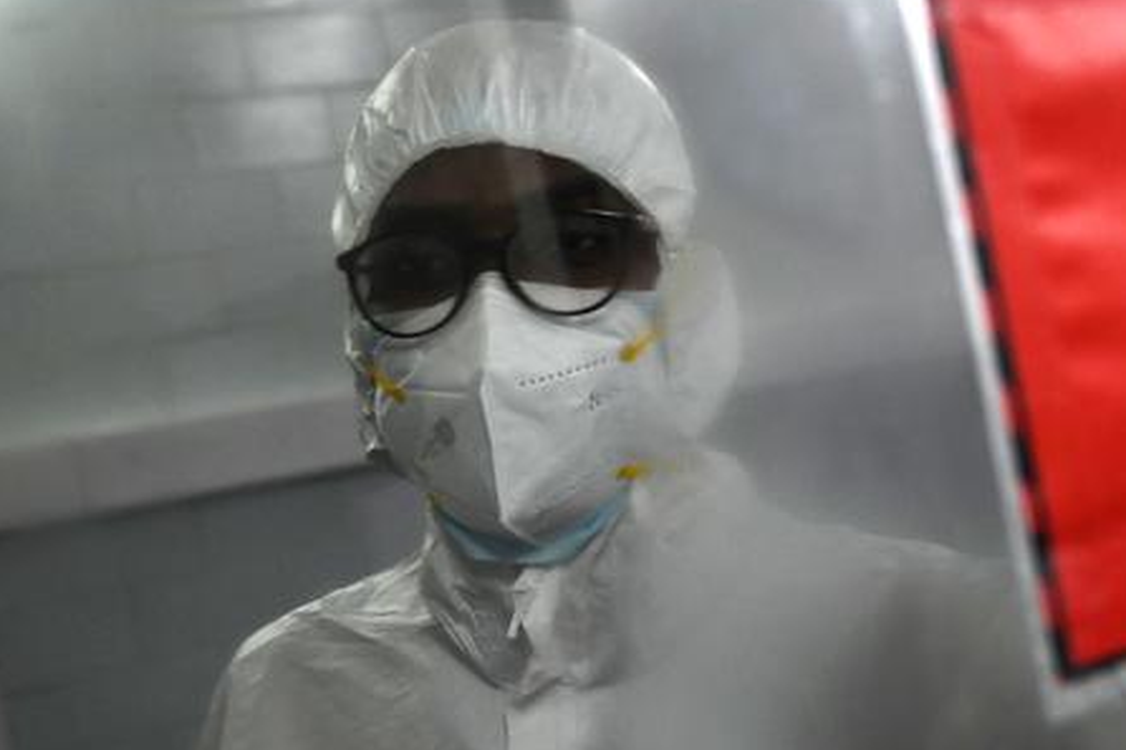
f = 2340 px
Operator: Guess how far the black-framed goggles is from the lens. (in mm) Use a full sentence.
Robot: The camera is separated from the black-framed goggles by 964 millimetres.
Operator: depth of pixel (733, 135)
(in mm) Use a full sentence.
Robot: The camera is separated from pixel (733, 135) by 933 millimetres.
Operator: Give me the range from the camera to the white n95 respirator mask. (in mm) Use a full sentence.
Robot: The range from the camera to the white n95 respirator mask is 965 millimetres.
